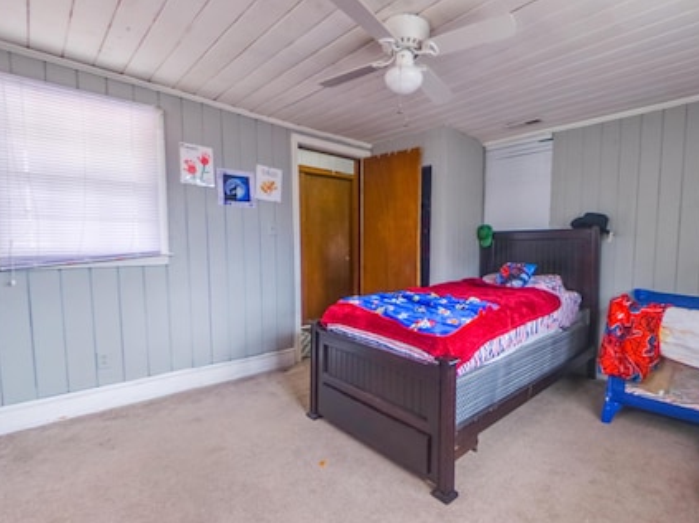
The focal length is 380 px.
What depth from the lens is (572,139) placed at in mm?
3294

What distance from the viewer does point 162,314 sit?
3107mm

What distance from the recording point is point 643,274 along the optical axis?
294 cm

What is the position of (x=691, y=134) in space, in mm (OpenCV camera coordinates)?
(2560, -944, 2663)

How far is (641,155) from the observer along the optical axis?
291 cm

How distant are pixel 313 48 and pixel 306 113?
1.14 m

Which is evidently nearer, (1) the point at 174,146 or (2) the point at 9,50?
(2) the point at 9,50

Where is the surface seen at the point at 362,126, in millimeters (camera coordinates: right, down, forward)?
(149, -1290, 3670)

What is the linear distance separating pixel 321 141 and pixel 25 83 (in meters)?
2.22

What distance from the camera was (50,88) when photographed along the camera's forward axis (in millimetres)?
2607

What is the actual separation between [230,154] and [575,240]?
121 inches

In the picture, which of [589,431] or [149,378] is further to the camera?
[149,378]

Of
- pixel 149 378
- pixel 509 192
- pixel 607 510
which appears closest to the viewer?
pixel 607 510

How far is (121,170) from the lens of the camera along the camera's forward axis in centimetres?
288

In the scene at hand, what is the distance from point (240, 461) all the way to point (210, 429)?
1.55ft

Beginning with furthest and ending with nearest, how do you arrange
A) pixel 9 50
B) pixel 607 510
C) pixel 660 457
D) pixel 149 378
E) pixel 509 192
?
pixel 509 192, pixel 149 378, pixel 9 50, pixel 660 457, pixel 607 510

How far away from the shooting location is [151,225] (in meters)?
3.03

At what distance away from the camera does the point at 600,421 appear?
245cm

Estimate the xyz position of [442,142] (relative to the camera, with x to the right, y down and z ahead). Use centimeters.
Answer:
(90, -112, 357)

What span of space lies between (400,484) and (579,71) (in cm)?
268

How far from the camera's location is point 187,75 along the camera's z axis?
276 centimetres

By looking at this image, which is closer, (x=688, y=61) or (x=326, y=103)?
(x=688, y=61)

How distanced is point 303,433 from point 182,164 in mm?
2229
